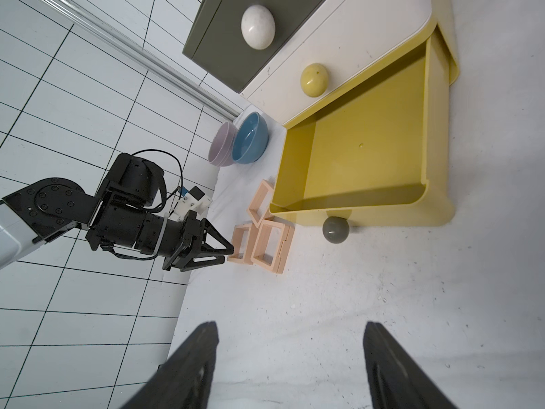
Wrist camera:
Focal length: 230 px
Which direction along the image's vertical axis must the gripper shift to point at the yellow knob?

up

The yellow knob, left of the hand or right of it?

right

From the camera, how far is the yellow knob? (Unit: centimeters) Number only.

22.4

